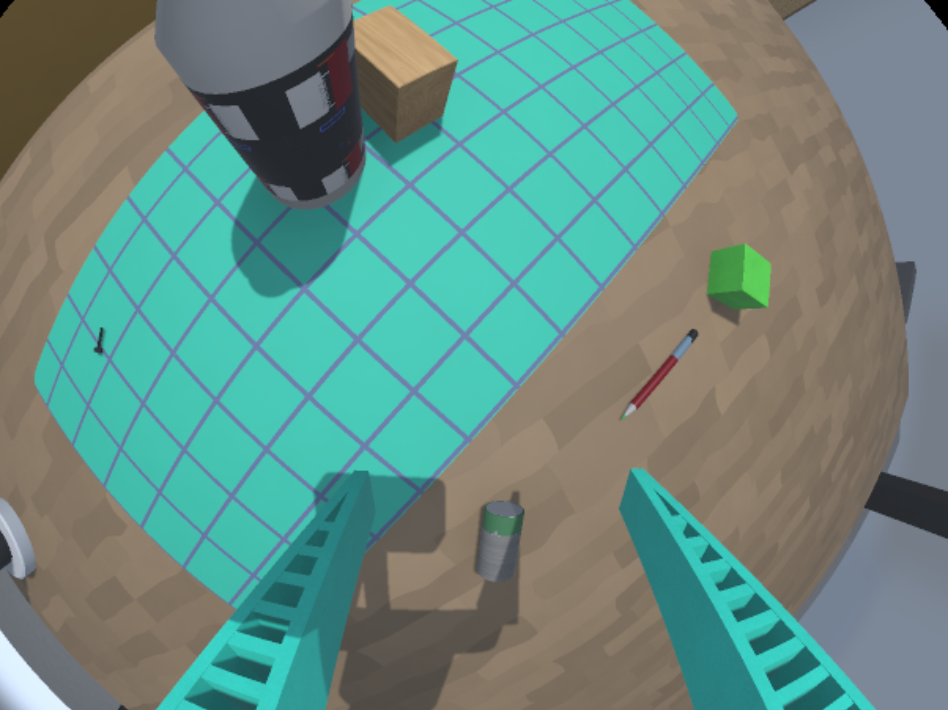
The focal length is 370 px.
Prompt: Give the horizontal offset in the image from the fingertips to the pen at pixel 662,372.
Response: Right by 13.2 centimetres.

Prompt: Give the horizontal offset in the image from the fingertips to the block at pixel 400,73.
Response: Left by 4.5 centimetres.

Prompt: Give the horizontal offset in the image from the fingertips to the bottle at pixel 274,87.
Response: Left by 7.3 centimetres.

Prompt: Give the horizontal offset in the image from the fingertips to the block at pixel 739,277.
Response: Right by 19.8 centimetres.

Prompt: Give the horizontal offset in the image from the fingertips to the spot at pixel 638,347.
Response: Right by 11.2 centimetres.

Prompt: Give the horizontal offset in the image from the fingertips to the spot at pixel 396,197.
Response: Left by 5.6 centimetres.

